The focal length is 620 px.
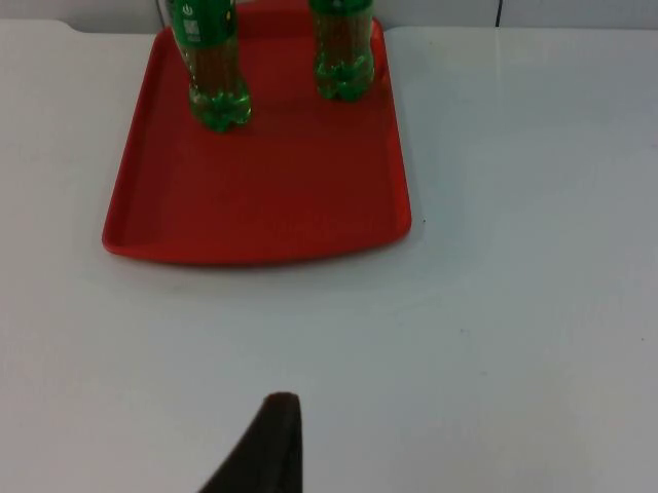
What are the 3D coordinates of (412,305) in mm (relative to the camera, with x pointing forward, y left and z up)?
(472, -64, -31)

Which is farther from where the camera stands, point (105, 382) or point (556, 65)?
point (556, 65)

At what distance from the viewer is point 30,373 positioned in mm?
451

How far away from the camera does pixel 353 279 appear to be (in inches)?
19.33

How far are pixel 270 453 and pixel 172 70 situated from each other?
2.178 ft

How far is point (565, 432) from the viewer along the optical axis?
1.321ft

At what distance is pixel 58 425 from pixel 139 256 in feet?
0.462

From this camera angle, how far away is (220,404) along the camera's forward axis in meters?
0.427

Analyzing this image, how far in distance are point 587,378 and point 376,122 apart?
12.27 inches

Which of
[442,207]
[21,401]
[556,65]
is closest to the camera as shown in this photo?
[21,401]

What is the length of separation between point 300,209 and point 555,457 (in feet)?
0.914

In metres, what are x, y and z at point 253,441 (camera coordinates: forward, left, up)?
(0.094, 0.011, -0.026)

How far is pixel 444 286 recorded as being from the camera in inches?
19.01

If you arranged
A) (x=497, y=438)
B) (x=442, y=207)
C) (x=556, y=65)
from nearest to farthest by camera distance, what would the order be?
(x=497, y=438), (x=442, y=207), (x=556, y=65)

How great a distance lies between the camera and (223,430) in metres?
0.415

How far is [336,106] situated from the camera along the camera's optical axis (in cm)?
63.3

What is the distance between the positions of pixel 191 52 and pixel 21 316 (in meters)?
0.261

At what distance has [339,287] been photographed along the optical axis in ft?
1.598

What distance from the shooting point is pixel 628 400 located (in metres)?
0.415

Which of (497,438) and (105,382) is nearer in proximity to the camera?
(497,438)

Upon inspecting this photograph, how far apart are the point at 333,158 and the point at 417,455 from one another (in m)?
0.291

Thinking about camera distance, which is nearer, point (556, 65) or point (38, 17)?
point (556, 65)

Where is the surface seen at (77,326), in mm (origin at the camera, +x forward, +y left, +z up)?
(476, 188, -46)
